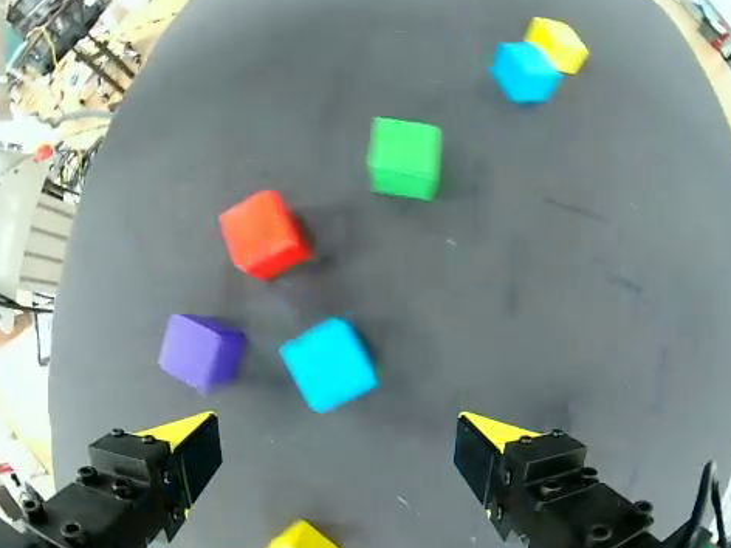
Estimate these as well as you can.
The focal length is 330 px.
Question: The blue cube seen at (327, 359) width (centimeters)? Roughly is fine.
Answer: Roughly 3 centimeters.

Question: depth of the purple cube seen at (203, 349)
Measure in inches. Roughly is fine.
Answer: About 6 inches.

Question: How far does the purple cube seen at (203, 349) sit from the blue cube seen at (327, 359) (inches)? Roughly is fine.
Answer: Straight line: 2 inches.

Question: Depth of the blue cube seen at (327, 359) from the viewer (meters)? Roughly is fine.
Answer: Its depth is about 0.13 meters.

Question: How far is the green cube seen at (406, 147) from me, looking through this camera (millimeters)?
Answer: Roughly 138 millimeters from the viewpoint.

